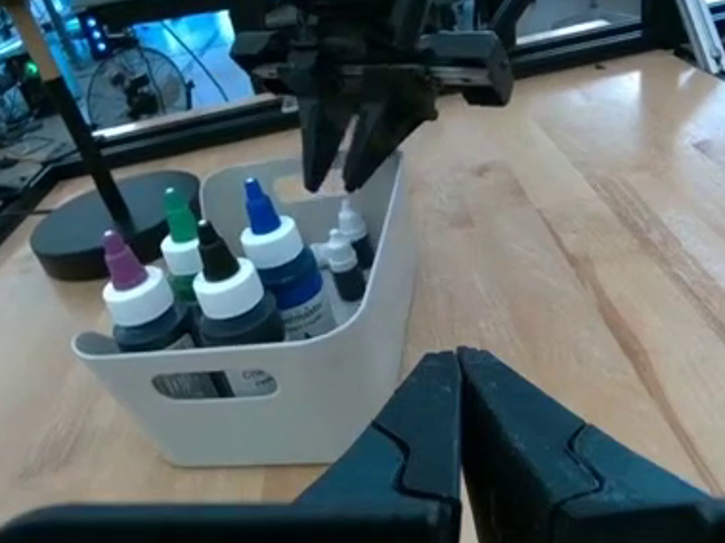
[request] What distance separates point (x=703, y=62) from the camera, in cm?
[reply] 60.8 cm.
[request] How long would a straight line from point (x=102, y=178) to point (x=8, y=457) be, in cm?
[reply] About 26.0 cm.
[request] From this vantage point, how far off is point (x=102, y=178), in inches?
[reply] 21.1 in.
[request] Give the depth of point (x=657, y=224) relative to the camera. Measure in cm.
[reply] About 39.9 cm.
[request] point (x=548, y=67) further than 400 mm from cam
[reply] Yes
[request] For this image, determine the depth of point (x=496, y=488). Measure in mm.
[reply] Approximately 80 mm.
